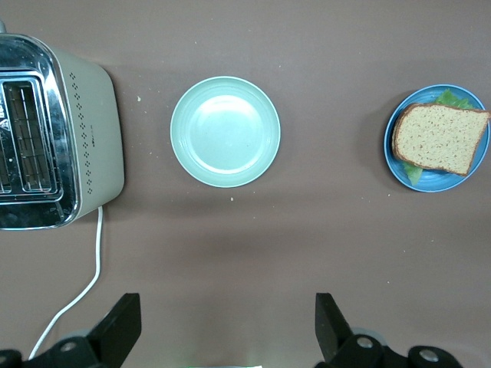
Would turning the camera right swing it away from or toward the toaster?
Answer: Away from
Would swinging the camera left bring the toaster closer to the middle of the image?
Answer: Yes
